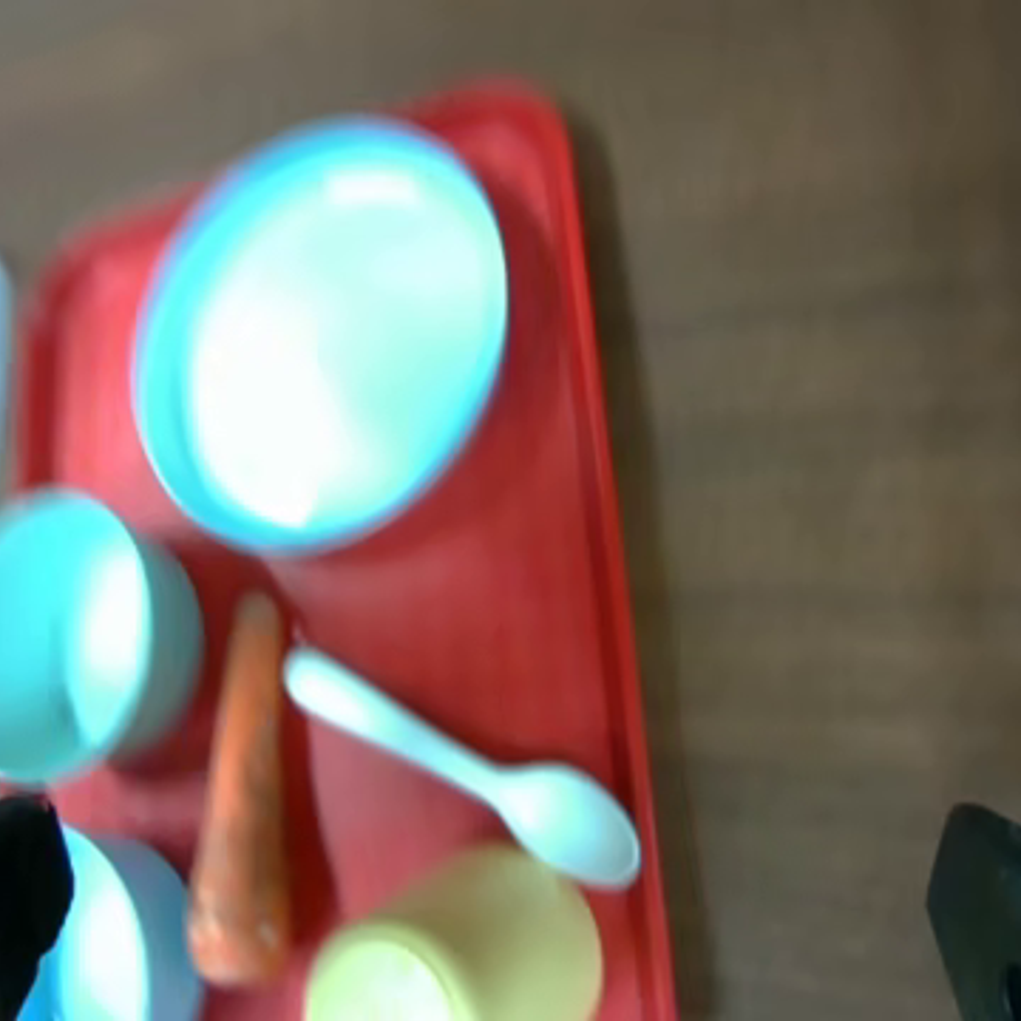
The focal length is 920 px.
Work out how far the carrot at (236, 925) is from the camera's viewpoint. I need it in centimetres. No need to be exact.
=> About 33 centimetres from the camera.
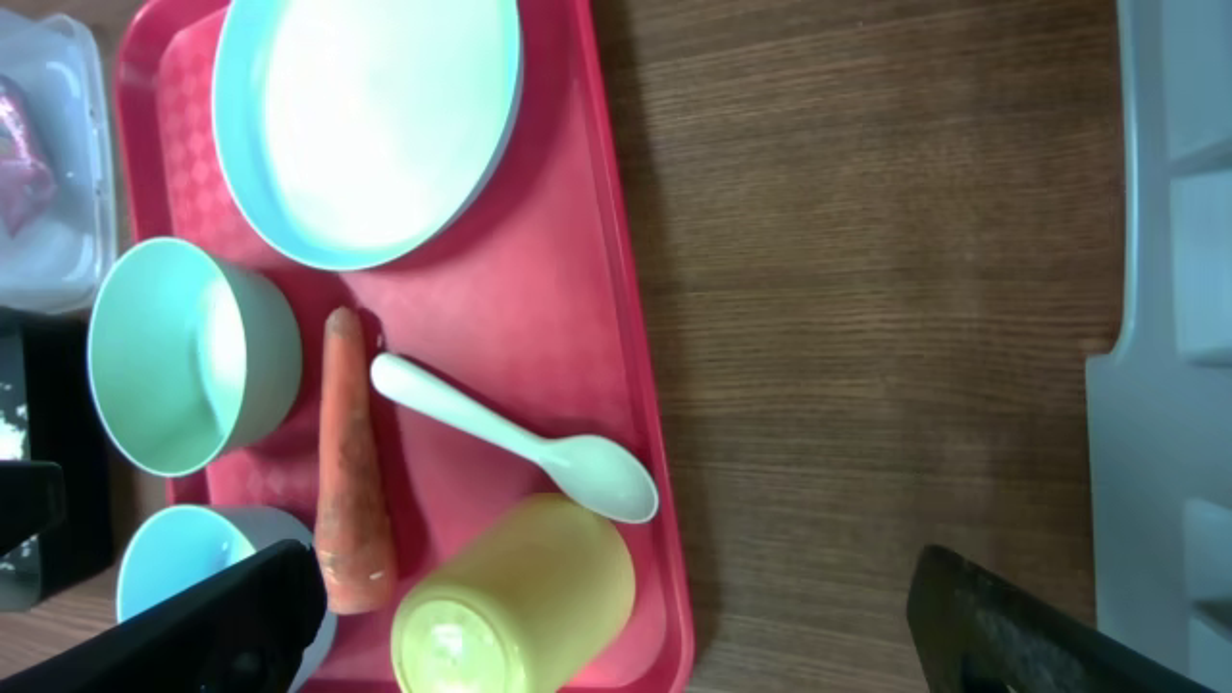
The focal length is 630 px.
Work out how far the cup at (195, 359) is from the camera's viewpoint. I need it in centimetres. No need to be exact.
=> About 36 centimetres from the camera.
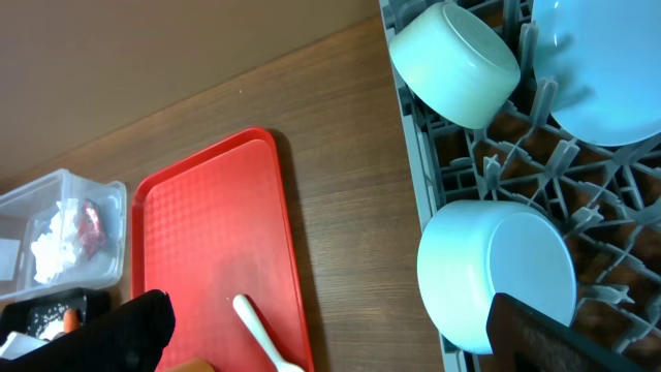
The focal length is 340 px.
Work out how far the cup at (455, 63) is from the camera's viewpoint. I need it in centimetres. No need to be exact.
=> About 25 centimetres from the camera.
